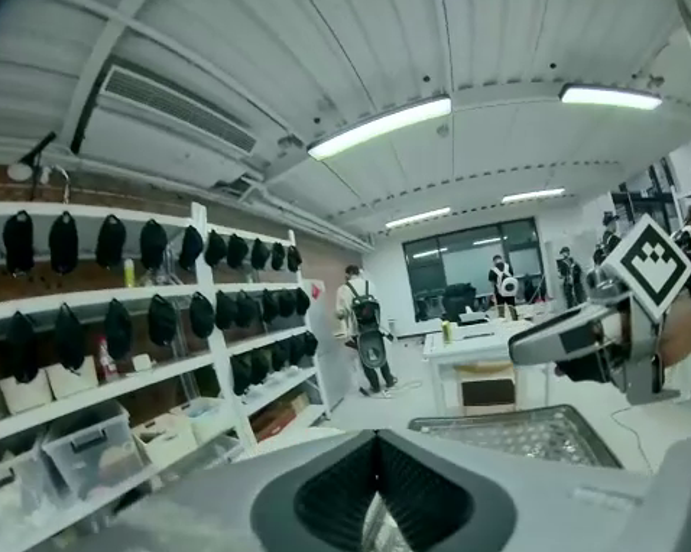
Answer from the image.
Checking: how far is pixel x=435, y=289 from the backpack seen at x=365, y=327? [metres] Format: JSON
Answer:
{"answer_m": 3.18}
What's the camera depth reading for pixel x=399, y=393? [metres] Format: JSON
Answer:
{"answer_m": 2.24}
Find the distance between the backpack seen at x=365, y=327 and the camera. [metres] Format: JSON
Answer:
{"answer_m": 2.42}
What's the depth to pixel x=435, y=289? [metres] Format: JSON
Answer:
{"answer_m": 4.93}
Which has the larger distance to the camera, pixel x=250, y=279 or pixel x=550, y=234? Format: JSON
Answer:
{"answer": "pixel x=550, y=234"}
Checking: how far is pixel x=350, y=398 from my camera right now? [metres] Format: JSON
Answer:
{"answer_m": 2.41}
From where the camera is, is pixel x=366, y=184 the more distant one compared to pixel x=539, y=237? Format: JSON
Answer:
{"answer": false}
